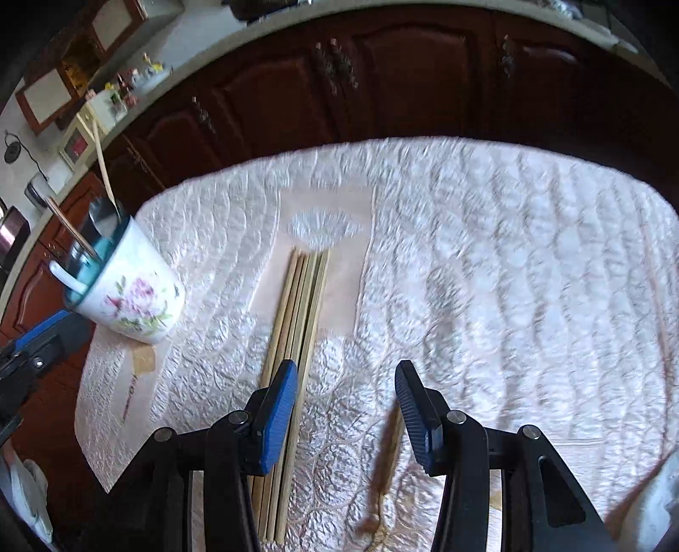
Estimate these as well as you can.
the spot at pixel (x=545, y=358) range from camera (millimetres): 138
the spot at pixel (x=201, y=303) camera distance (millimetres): 252
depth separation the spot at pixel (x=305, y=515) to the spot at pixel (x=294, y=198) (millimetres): 116
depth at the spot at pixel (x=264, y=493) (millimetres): 142
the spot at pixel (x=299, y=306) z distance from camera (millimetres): 212
